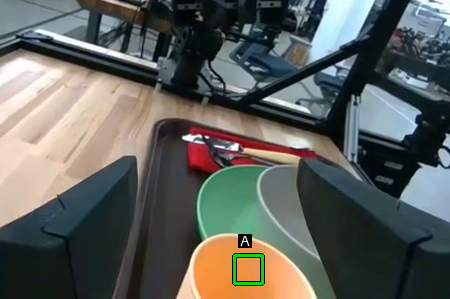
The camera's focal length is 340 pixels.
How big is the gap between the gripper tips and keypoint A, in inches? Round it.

7 inches

